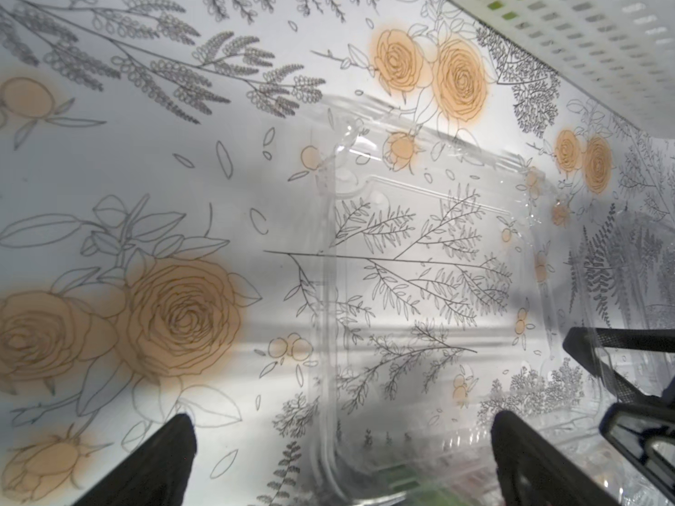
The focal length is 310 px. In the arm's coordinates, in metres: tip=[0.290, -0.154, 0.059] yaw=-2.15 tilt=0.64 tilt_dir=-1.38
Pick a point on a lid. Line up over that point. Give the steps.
Lid: at (418, 273)
Going straight down, the gripper lands at: (292, 372)
Gap right in the picture ~ 0.068 m
Gap up in the picture ~ 0.037 m
Picture right, in the arm's axes = (cos(yaw), sin(yaw)) = (cos(-2.15), sin(-2.15)) = (-0.547, -0.837)
Picture up, in the arm's axes = (-sin(yaw), cos(yaw)) = (0.837, -0.547)
Move = gap right * picture right + gap up * picture up = 0.068 * (-0.547, -0.837) + 0.037 * (0.837, -0.547) = (-0.006, -0.077) m
Goal = tip + move = (0.290, -0.154) + (-0.006, -0.077) = (0.284, -0.231) m
Length of the move = sqrt((-0.006)**2 + (-0.077)**2) = 0.077 m
Lined up already (within 0.02 m)? 0.077 >= 0.02, so no
